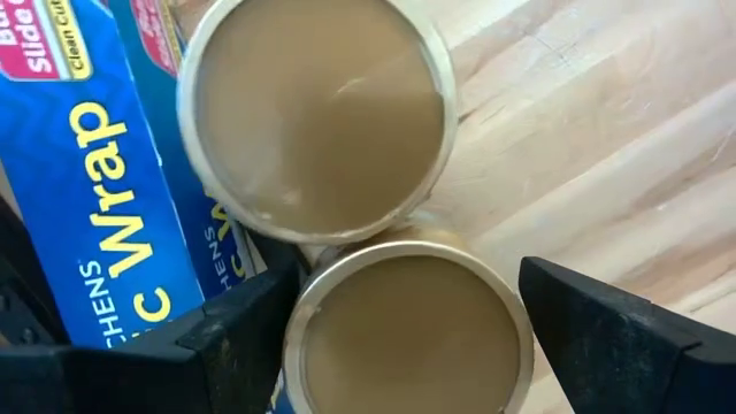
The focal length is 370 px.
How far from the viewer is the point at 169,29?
164 millimetres

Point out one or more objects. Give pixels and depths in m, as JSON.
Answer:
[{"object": "blue plastic-wrap box", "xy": [104, 230], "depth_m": 0.135}]

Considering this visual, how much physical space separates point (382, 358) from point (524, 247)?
136 mm

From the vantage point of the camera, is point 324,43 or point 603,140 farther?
point 603,140

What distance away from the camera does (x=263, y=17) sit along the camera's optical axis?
0.250 ft

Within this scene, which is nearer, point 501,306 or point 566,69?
point 501,306

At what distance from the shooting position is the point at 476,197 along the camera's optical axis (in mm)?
194

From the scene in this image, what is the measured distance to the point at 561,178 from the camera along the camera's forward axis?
19.3 centimetres

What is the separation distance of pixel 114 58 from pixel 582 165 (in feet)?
0.692

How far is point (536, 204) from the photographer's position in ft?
0.640

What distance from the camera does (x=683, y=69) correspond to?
18.6 centimetres

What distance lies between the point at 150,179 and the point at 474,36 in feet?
0.519

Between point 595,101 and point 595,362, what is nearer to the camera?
point 595,362

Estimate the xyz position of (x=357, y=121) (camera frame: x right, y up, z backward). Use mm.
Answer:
(-3, 19, -79)

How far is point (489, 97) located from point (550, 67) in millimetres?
34

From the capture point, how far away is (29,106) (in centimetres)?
12.9

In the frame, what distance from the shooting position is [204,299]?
0.138 meters

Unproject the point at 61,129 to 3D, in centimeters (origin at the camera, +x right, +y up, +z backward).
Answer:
(-10.9, 2.8, -13.0)
